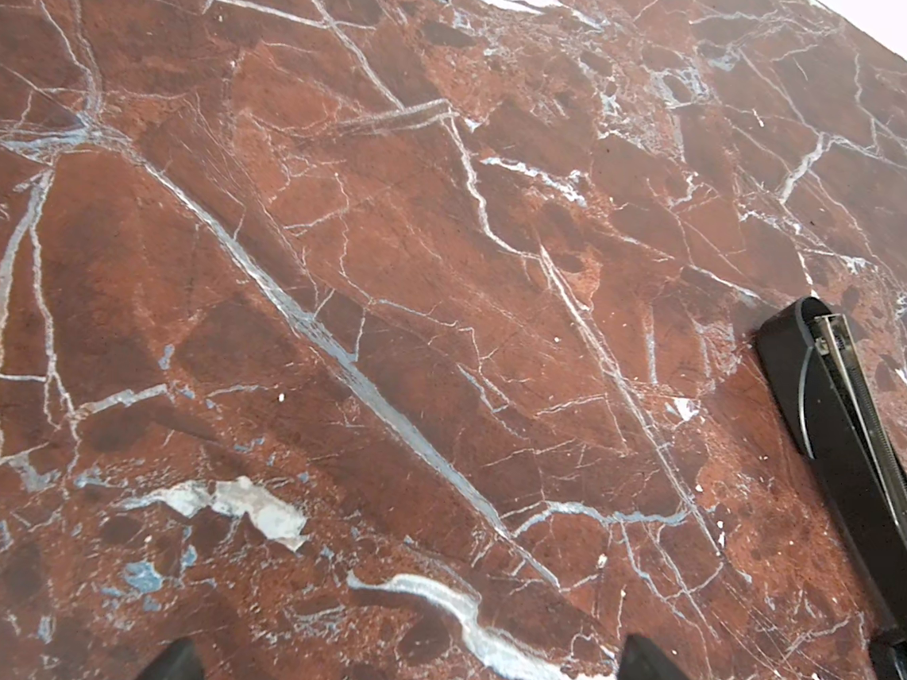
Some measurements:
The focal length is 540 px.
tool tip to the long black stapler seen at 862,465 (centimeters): 23
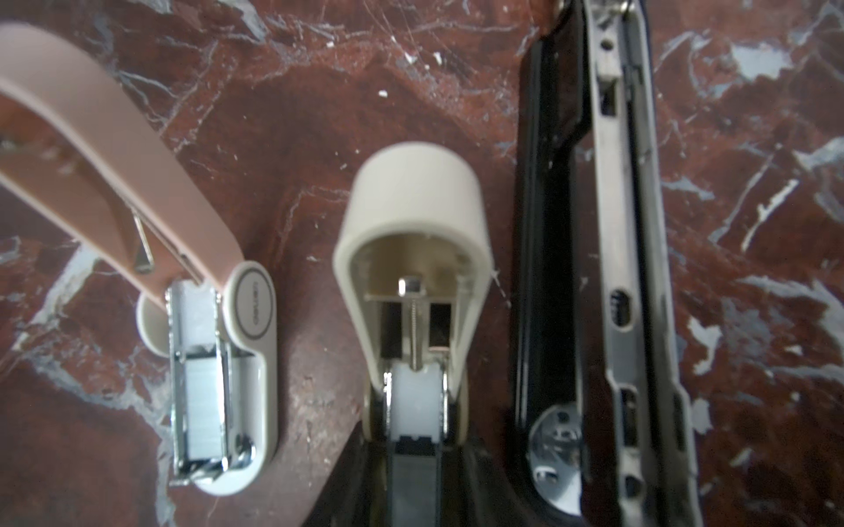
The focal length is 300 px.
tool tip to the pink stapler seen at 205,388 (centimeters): 6
